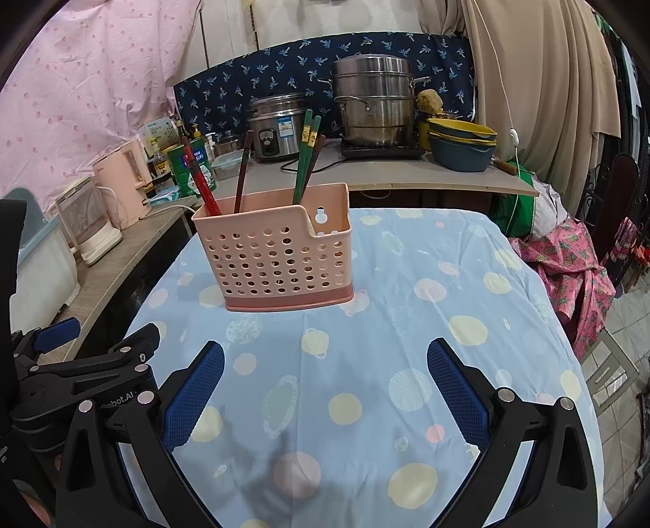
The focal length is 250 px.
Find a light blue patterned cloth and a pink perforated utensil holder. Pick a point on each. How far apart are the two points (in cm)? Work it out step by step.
Light blue patterned cloth: at (326, 424), depth ≈ 21.5 cm
Pink perforated utensil holder: at (269, 262), depth ≈ 29.0 cm
Offset in the image plane ≈ 17.3 cm
Depth offset = 29.0 - 21.5 = 7.5 cm
Straight-line distance = √(offset in the image plane² + depth offset²) = √(17.3² + 7.5²) = 18.9 cm
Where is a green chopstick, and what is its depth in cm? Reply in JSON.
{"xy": [308, 114], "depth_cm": 23.4}
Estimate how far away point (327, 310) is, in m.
0.33
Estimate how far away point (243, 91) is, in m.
0.90
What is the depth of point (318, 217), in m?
0.32
